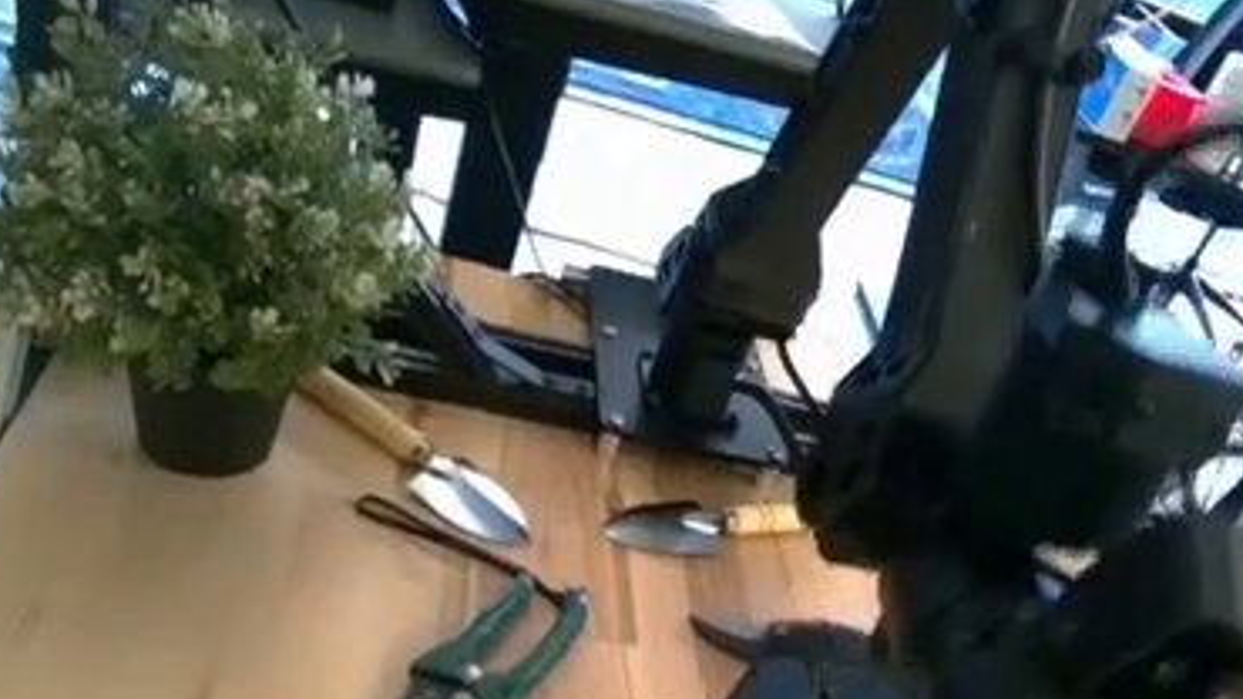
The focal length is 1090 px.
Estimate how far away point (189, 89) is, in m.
0.417
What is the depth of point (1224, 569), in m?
0.242
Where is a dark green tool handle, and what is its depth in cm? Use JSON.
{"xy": [512, 683], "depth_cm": 49.8}
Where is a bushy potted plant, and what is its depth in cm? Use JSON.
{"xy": [199, 247], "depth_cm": 44.0}
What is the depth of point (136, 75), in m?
0.434
